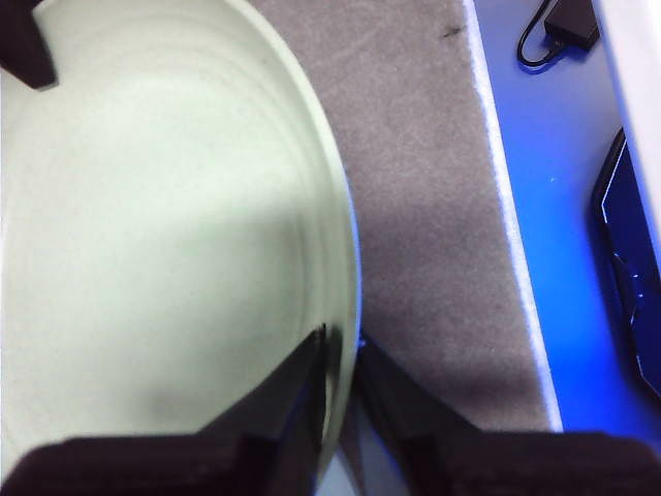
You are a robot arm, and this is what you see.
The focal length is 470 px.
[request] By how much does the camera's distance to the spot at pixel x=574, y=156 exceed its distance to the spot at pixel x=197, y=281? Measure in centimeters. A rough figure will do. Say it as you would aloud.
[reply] Sixty-eight centimetres
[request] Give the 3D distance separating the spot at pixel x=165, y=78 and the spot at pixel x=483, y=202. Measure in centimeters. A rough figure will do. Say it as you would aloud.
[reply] Fourteen centimetres
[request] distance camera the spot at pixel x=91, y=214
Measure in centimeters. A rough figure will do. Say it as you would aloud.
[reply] Twenty centimetres
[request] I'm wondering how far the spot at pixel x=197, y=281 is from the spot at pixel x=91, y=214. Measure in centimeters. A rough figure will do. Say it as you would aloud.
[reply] Six centimetres
